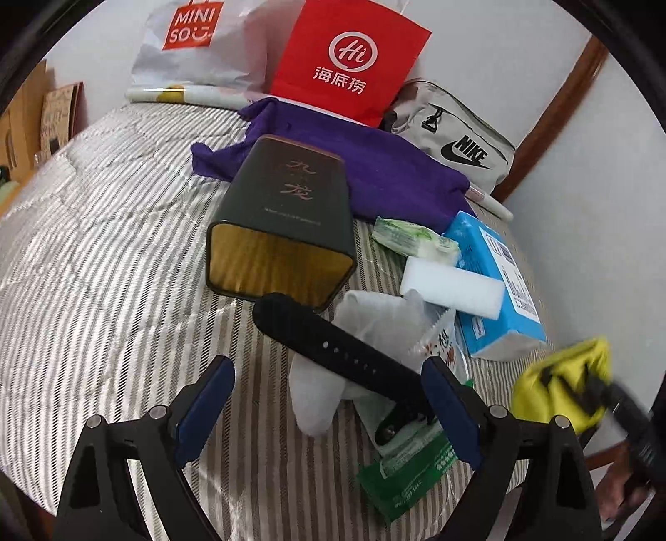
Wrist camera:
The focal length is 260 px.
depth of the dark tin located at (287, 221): 12 cm
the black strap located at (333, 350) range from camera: 12 cm
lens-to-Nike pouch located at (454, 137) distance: 42 cm
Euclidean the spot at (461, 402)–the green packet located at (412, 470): 8 cm
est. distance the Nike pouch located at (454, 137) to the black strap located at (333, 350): 52 cm
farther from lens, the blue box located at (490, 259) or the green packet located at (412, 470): the blue box
